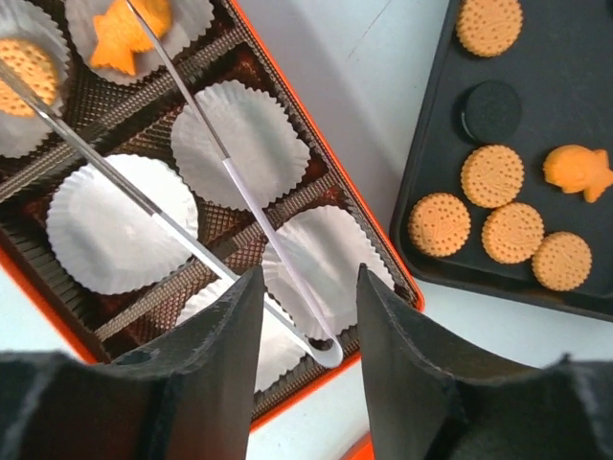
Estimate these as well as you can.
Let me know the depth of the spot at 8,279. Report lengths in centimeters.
about 29.6 cm
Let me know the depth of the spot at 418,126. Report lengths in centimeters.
about 28.9 cm
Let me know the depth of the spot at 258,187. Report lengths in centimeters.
about 28.6 cm
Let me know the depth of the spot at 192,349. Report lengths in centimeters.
about 7.9 cm
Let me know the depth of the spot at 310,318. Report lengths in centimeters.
about 30.7 cm
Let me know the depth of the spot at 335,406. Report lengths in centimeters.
about 33.5 cm
